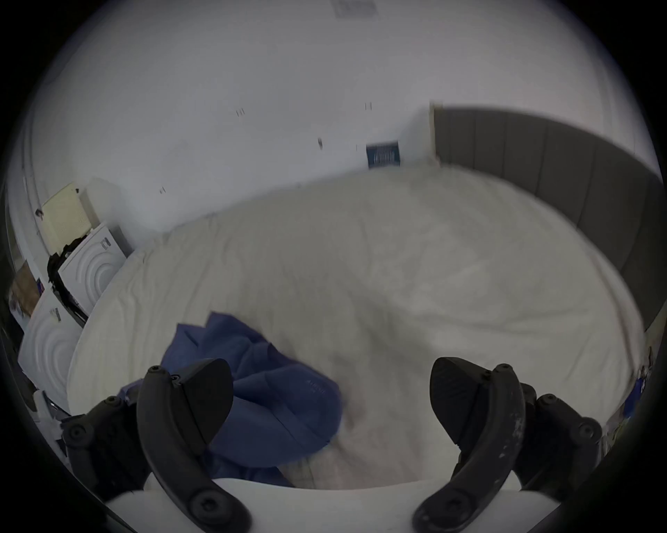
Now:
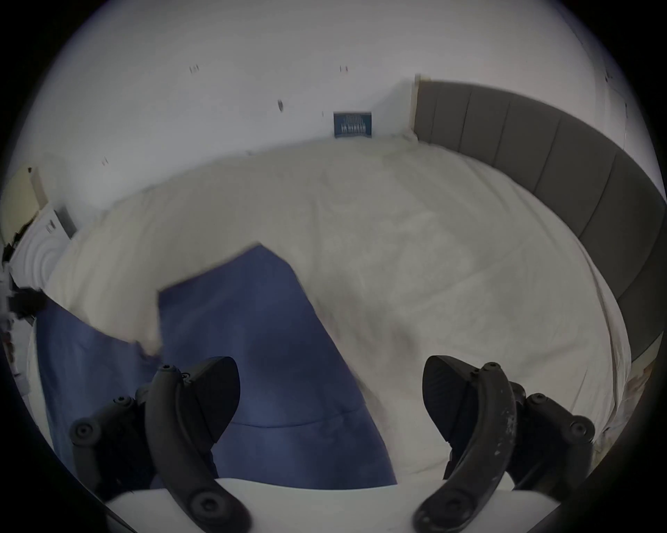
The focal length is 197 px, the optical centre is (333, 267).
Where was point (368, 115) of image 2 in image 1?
[395, 144]
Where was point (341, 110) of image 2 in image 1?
[372, 142]
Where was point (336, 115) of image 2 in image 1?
[368, 147]
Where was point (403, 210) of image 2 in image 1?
[426, 225]
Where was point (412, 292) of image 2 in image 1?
[432, 277]
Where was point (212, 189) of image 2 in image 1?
[276, 217]
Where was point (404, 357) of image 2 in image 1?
[427, 313]
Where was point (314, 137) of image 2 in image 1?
[351, 169]
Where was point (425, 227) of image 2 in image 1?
[442, 236]
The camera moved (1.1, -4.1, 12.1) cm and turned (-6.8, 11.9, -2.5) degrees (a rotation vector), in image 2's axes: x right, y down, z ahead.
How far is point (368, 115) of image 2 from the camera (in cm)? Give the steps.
Same point in image 1: (395, 144)
Lens distortion: too large to triangulate
Estimated depth: about 71.1 cm
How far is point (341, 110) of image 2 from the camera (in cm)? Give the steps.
Same point in image 1: (372, 142)
Lens distortion: too large to triangulate
Estimated depth: about 68.0 cm
